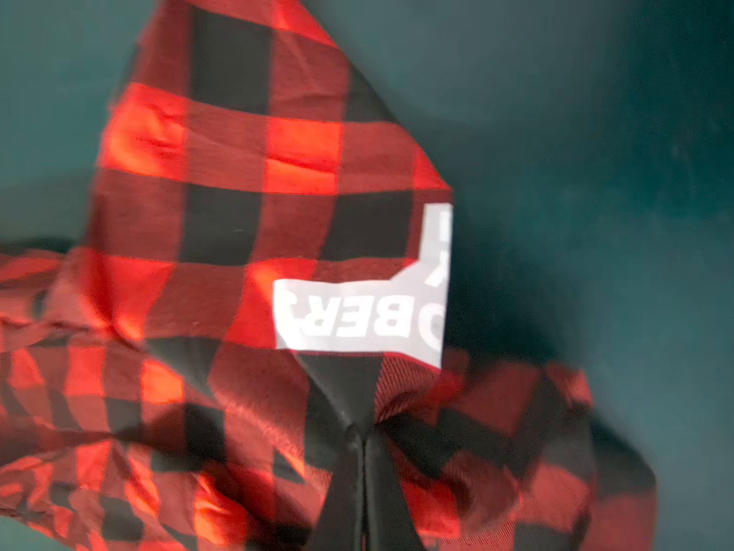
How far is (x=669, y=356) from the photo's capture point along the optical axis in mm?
156

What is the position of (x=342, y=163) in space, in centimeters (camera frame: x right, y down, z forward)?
(-1.3, -5.4, 15.8)

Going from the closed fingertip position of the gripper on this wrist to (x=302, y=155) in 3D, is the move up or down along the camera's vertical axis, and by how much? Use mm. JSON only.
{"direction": "up", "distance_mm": 107}

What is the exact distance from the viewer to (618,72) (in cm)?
14.2

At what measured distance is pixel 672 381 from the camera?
0.518 feet

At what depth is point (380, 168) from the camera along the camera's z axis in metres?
0.158

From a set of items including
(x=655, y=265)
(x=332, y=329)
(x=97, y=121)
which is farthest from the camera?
(x=97, y=121)

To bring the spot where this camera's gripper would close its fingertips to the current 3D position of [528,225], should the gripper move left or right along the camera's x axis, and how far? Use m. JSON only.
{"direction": "right", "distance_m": 0.088}

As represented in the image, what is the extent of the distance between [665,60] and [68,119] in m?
0.375

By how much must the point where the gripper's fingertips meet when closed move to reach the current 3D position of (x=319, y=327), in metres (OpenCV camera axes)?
(-0.014, -0.029, 0.028)

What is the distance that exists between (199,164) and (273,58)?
0.066 metres

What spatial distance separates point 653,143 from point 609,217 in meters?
0.034

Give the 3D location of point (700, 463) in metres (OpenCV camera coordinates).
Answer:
(0.163, 0.086, 0.161)

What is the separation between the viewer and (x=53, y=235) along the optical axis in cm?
25.0

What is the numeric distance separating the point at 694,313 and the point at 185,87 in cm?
27.8

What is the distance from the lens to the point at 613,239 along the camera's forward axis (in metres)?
0.154

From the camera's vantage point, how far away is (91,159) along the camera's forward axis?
0.745 ft

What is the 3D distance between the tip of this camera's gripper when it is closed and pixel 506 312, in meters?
0.115

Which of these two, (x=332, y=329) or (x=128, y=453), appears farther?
(x=128, y=453)

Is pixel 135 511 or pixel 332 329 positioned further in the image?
pixel 135 511

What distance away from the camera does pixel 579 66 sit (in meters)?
0.145

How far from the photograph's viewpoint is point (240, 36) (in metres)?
0.158

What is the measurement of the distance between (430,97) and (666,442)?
202 millimetres

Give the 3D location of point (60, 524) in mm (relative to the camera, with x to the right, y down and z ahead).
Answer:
(-268, 203, 262)

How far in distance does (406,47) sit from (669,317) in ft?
0.585

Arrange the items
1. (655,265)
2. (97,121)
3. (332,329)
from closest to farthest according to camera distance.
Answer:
(332,329)
(655,265)
(97,121)
